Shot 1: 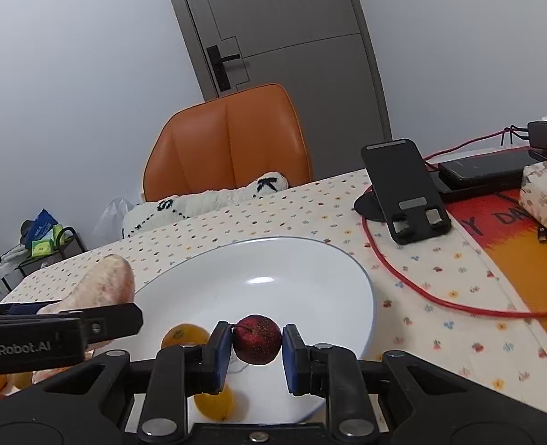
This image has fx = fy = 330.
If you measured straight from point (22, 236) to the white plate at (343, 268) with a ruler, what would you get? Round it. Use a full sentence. The actual distance between point (22, 236) and the white plate at (343, 268) is close to 215cm.
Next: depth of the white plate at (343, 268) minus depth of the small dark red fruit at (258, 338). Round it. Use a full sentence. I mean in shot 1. The extra depth of the white plate at (343, 268) over the small dark red fruit at (258, 338) is 11cm.
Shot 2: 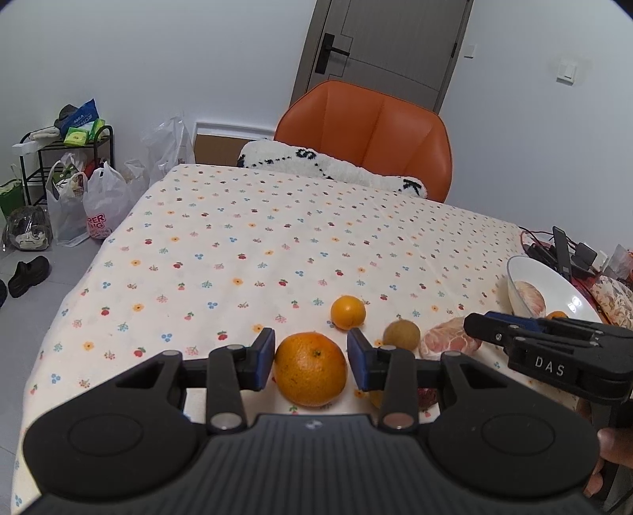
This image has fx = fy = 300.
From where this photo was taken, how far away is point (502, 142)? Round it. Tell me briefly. Point (502, 142) appears at a camera distance of 108cm.
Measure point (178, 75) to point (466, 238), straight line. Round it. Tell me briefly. The estimated distance from point (466, 238) to point (178, 75) is 155cm.
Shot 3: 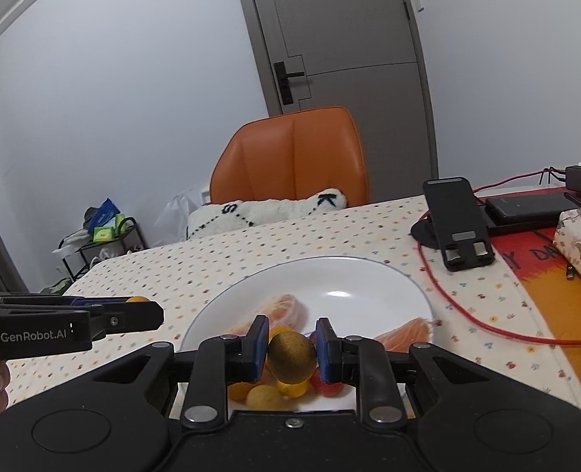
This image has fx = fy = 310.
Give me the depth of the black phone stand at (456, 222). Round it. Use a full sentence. Measured from the camera, the black phone stand at (456, 222) is 32cm away.
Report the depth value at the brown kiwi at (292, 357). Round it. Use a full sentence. In this image, the depth of the brown kiwi at (292, 357) is roughly 12cm.
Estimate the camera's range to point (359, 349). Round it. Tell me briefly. Point (359, 349) appears at a camera distance of 9cm.
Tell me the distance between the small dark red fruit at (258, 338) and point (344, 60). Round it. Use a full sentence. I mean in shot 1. Measured point to point, the small dark red fruit at (258, 338) and point (344, 60) are 170cm apart.
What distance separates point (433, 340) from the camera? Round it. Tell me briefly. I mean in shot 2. Measured from the camera, point (433, 340) is 21cm away.
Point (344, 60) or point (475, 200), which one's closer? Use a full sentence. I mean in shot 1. Comparing point (475, 200) and point (344, 60), the smaller distance from the camera belongs to point (475, 200).
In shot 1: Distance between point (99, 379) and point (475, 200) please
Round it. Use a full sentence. The segment joining point (99, 379) and point (475, 200) has a length of 39cm.
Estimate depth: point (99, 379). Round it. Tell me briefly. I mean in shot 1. The depth of point (99, 379) is 7cm.
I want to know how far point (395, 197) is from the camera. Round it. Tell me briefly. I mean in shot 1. The distance between the lens and point (395, 197) is 32cm.
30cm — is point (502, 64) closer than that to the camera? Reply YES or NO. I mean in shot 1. NO
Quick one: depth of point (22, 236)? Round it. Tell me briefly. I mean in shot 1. Point (22, 236) has a depth from the camera of 166cm.
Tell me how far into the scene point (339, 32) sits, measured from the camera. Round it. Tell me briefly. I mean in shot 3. Looking through the camera, point (339, 32) is about 138cm away.
